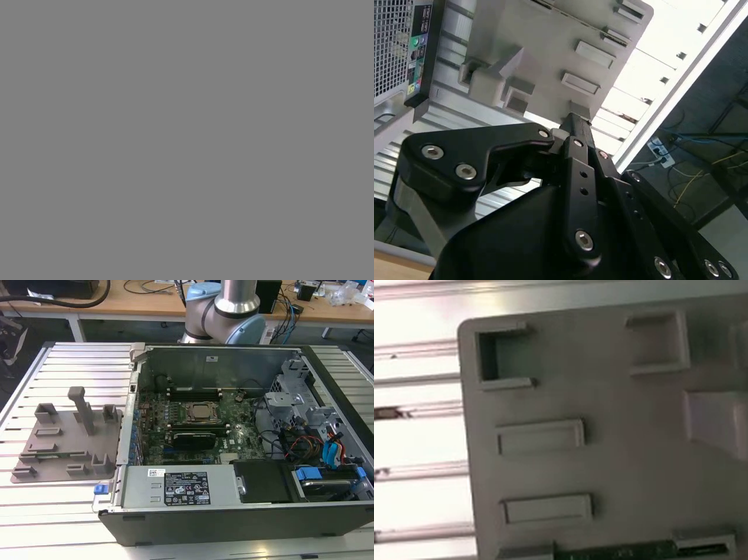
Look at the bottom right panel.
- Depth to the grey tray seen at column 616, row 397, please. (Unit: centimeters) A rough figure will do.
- 37 cm.
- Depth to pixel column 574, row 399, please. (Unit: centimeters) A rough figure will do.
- 37 cm.
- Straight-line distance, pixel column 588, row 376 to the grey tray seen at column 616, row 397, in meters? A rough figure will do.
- 0.02 m.
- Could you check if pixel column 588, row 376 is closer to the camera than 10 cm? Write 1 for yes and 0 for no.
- 0
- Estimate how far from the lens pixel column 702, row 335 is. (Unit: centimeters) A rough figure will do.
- 36 cm.
